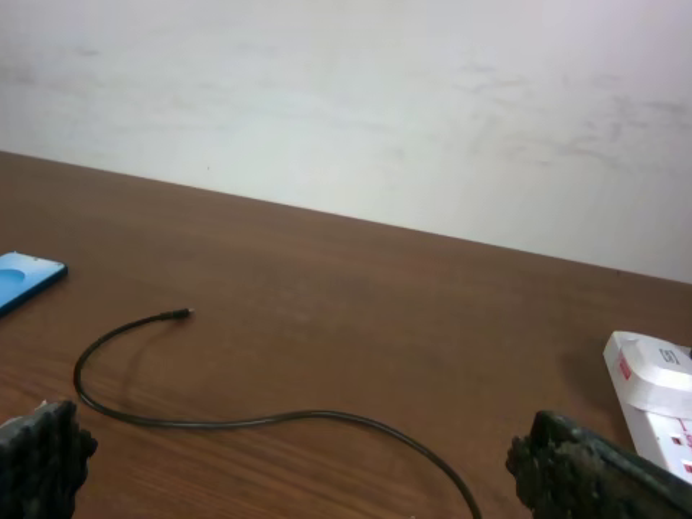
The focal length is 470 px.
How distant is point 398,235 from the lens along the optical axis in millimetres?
614

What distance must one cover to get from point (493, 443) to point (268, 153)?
0.459 meters

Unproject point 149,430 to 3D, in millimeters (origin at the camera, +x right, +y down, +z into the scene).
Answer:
(-129, 112, 296)

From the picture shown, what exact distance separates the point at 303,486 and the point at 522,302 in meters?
0.318

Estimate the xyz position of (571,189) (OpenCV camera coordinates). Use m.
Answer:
(0.264, -0.082, 0.571)

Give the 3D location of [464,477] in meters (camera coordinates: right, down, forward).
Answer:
(0.074, 0.137, 0.299)

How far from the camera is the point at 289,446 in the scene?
0.990 ft

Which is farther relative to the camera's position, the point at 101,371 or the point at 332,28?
the point at 332,28

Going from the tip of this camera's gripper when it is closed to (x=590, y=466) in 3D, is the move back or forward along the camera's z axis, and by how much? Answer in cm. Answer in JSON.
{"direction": "back", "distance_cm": 1.7}

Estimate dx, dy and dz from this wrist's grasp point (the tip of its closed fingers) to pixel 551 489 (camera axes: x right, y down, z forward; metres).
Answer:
(0.046, 0.008, -0.005)

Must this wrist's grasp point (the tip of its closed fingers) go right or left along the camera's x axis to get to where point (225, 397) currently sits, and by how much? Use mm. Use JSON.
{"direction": "left", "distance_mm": 79}

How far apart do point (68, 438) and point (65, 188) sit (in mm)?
661

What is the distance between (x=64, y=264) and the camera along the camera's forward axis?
45.7 cm

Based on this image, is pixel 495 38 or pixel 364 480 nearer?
pixel 364 480

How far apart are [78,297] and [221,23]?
1.248 ft

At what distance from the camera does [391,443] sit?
31.6 centimetres

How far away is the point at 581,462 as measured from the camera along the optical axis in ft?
0.260

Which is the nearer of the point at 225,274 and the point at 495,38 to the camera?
the point at 225,274

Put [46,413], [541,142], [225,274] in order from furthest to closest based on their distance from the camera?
[541,142] > [225,274] > [46,413]

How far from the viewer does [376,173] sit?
0.615m

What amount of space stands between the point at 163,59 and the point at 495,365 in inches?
21.86

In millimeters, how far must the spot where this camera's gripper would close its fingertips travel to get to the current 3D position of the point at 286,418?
240

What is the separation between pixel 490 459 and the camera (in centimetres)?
31.5

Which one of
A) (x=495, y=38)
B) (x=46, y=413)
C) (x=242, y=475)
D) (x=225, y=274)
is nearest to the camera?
(x=46, y=413)

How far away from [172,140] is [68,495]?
0.645m

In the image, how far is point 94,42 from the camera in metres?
0.621

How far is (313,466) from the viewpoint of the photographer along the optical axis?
0.291 metres
